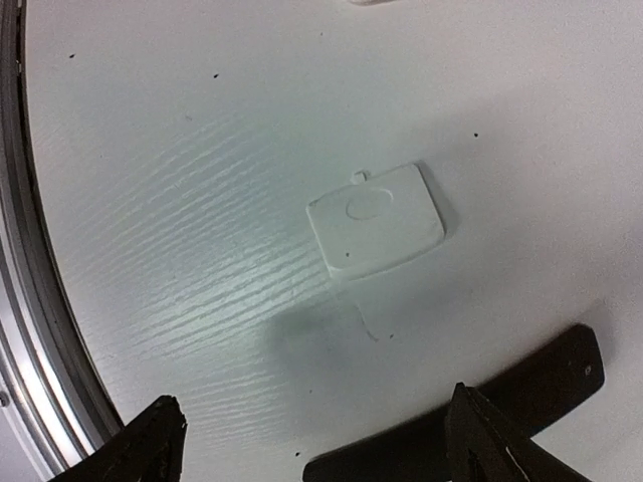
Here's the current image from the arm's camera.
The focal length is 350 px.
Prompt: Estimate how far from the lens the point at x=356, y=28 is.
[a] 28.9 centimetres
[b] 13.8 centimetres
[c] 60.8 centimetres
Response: b

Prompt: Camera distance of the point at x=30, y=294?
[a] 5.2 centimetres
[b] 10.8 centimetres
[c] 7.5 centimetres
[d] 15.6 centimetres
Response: d

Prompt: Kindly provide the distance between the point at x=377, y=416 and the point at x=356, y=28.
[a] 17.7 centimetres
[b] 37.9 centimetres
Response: a

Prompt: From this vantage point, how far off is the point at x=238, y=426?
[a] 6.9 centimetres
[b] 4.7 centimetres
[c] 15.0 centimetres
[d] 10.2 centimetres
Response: c

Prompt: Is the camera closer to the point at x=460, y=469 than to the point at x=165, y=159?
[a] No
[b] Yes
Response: b

